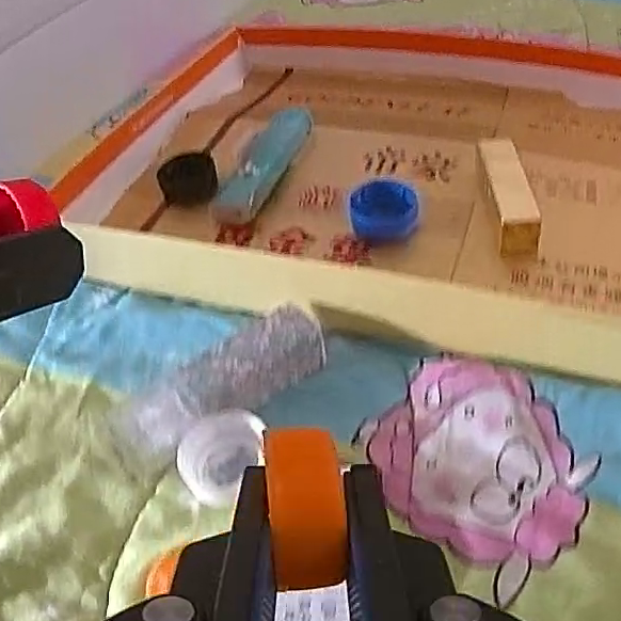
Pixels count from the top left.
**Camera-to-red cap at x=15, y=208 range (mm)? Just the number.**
155

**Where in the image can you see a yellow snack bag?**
no yellow snack bag visible

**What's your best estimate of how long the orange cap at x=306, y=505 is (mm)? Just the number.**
27

